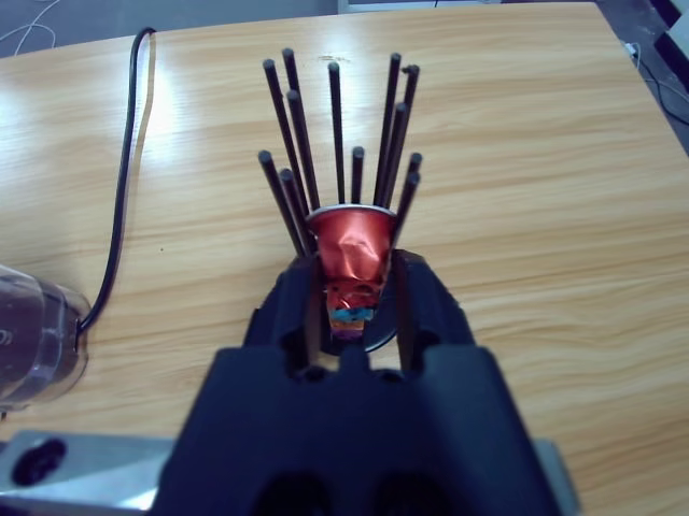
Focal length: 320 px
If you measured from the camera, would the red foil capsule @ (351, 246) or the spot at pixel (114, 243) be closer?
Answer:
The red foil capsule @ (351, 246)
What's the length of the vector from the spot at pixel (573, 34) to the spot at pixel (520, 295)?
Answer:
0.369 meters
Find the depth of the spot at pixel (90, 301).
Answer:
0.271 meters
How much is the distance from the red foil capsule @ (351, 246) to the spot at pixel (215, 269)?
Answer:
0.204 meters
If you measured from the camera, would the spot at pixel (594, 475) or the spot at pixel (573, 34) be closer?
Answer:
The spot at pixel (594, 475)
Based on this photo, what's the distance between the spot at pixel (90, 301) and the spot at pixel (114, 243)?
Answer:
0.053 meters
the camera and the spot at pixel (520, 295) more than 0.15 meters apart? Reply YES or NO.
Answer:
YES
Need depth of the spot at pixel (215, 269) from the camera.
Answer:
0.283 meters
